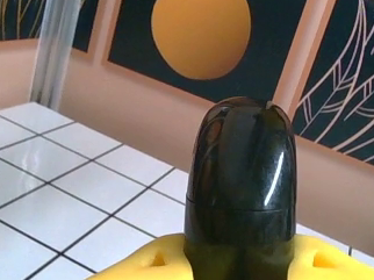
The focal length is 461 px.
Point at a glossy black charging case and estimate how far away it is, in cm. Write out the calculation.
Position in the image: (239, 214)
Opposite edges: (185, 219), (295, 222)
Span in pixels = sqrt((295 - 185)^2 + (222 - 219)^2) = 110 px
Physical span: about 2.0 cm
Depth = focal length * physical span / span in pixels = 461 * 2.0 / 110 = 8.4 cm
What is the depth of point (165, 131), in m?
0.82
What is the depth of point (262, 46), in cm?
74.7
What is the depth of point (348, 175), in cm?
73.9
